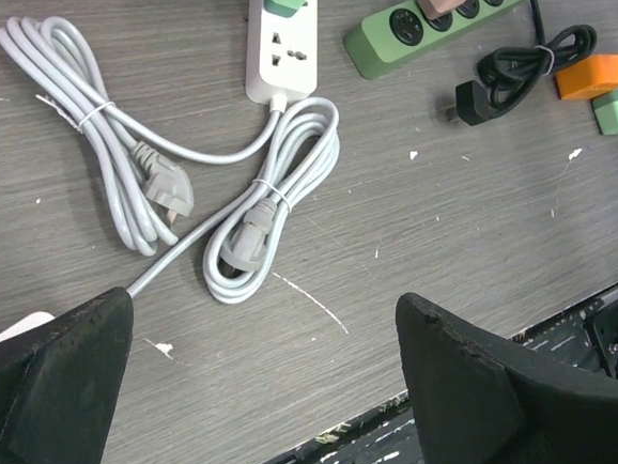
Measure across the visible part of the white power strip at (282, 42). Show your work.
Actual size: about 5.5 cm
Opposite edges: (248, 42), (317, 43)
Apparent size = sqrt((317 - 248)^2 + (43 - 42)^2) = 69 px
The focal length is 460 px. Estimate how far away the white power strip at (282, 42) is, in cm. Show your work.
Distance = focal length * actual size / apparent size = 460 * 5.5 / 69 = 36.7 cm
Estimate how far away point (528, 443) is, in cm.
7.2
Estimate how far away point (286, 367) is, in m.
0.344
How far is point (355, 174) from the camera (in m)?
0.399
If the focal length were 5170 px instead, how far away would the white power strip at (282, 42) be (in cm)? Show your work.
Distance = focal length * actual size / apparent size = 5170 * 5.5 / 69 = 412.1 cm
